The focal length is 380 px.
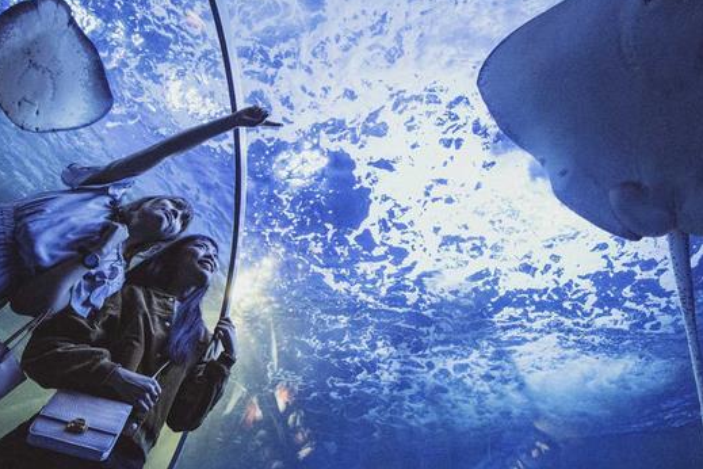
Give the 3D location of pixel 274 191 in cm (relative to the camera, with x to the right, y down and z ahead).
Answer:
(-143, -78, 698)

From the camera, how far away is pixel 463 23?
4525 millimetres

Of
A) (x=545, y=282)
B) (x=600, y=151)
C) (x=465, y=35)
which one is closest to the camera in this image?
(x=600, y=151)

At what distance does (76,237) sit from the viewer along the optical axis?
4.97 ft

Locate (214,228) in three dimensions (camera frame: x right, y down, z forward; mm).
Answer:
(-2724, -116, 7492)

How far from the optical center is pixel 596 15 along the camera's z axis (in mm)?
2734

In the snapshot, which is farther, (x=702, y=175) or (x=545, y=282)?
(x=545, y=282)

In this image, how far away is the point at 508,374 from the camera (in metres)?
13.7

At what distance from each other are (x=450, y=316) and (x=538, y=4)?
25.0ft

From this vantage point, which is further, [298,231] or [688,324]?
[298,231]

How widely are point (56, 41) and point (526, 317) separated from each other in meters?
10.8

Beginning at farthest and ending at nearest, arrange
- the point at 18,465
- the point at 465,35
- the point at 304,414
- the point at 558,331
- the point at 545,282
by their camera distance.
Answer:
the point at 304,414
the point at 558,331
the point at 545,282
the point at 465,35
the point at 18,465

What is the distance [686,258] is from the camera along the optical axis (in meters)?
2.59

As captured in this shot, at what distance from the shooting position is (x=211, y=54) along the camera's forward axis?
5399mm

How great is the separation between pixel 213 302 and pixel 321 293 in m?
2.96

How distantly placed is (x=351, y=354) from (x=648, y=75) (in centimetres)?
1144

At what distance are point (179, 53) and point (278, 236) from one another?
3723 mm

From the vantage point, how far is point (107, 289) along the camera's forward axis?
156cm

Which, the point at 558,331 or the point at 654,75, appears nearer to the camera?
the point at 654,75

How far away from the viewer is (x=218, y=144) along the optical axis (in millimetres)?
6149

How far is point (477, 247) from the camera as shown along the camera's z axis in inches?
302

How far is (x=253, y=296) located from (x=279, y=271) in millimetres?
1317

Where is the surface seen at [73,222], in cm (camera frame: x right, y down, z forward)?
(-115, -5, 153)
